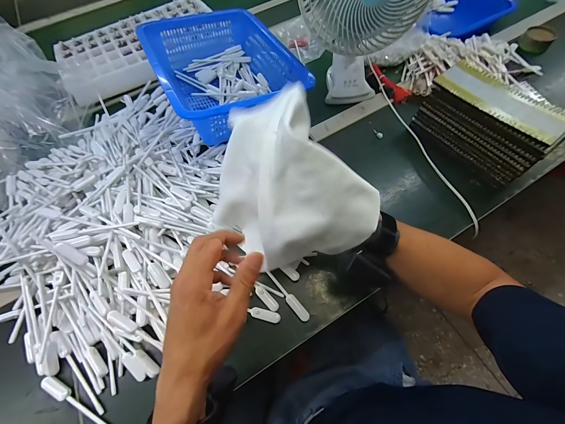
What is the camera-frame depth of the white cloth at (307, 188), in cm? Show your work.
Opposite edges: (231, 110), (336, 254)
Real size across the view ≈ 23.6 cm
Size in pixels = √((336 - 231)² + (254 - 110)²) = 178 px
Focal length ≈ 250 px
Depth = focal length · real size / size in pixels = 250 · 23.6 / 178 = 33.1 cm
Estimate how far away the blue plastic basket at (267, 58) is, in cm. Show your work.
Opposite edges: (152, 21), (227, 141)
Real size across the view ≈ 30.3 cm
Size in pixels = √((227 - 152)² + (141 - 21)²) = 142 px
Depth = focal length · real size / size in pixels = 250 · 30.3 / 142 = 53.3 cm
